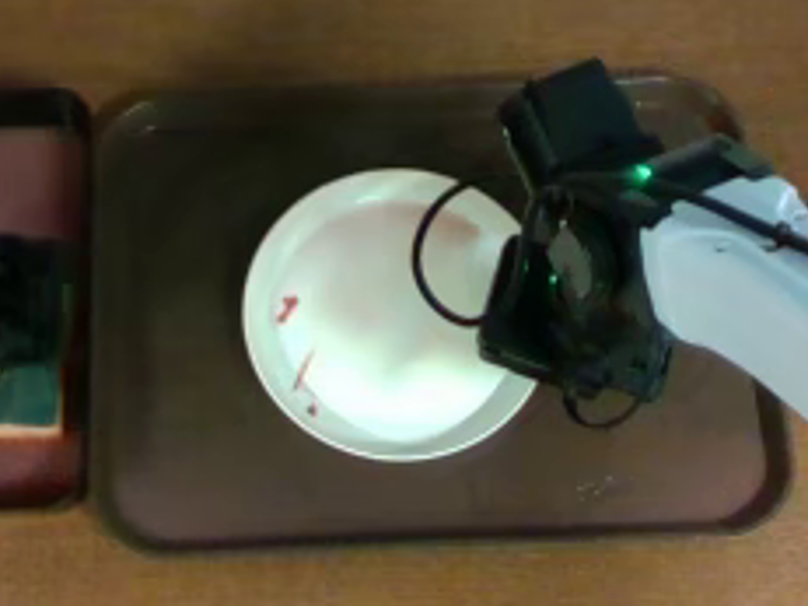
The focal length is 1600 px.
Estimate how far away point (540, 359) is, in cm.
83.6
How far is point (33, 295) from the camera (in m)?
0.824
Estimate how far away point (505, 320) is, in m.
0.840
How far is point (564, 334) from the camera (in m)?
0.811
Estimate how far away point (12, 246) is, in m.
0.808
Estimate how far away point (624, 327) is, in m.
0.767
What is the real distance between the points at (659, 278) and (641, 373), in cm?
19.7
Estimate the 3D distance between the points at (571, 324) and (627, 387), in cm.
6.5
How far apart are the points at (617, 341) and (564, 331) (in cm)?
2.8
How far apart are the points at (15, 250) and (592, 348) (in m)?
0.296
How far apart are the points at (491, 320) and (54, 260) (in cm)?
23.1
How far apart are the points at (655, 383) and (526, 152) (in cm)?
15.4
